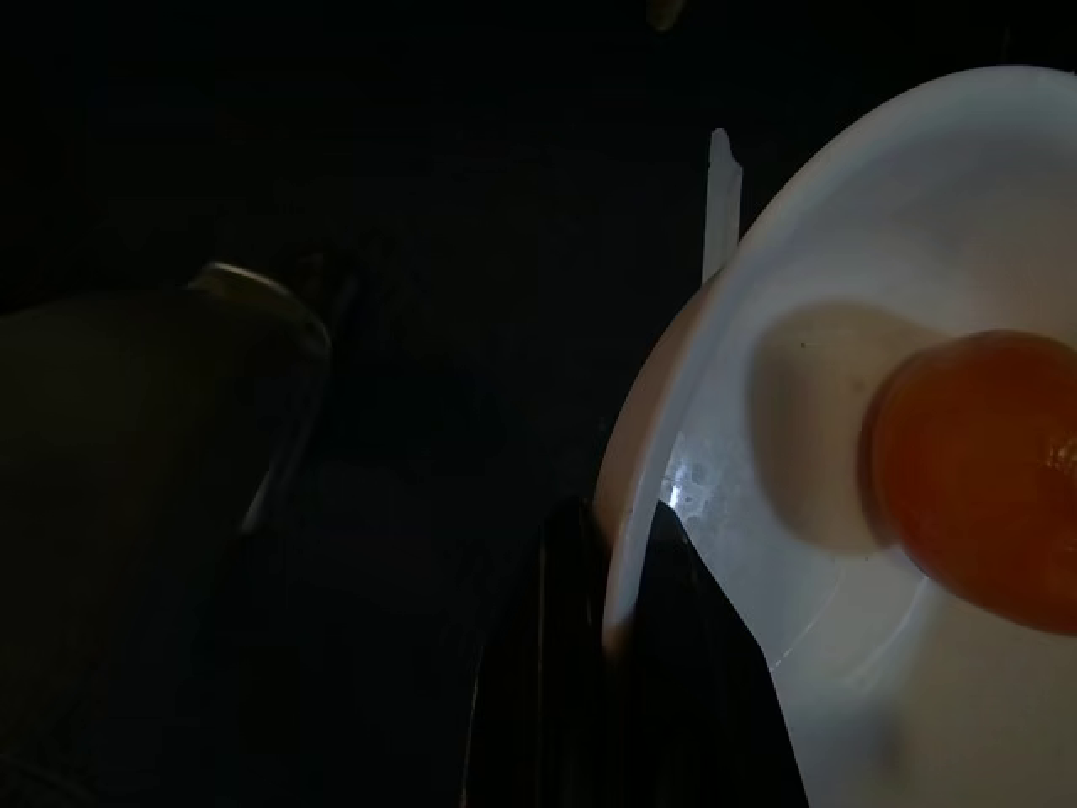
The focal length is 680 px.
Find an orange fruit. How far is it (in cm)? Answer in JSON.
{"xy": [976, 480], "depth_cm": 11.3}
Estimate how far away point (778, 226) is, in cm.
7.2
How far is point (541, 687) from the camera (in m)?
0.07
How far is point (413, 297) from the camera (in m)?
0.66
